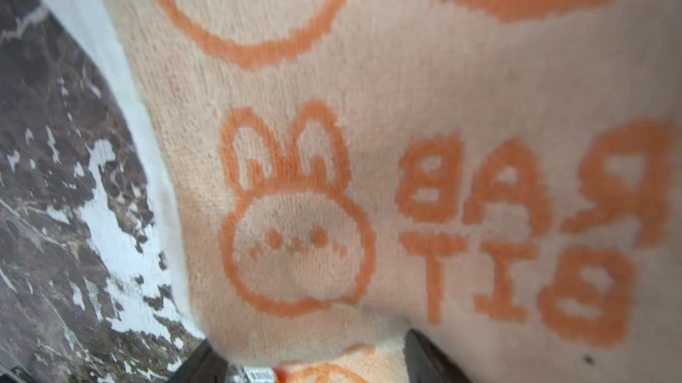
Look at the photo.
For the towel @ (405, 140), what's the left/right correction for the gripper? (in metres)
0.024 right
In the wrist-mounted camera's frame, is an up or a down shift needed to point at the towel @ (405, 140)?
up
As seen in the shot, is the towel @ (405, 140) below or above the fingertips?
above
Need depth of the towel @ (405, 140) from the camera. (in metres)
0.065
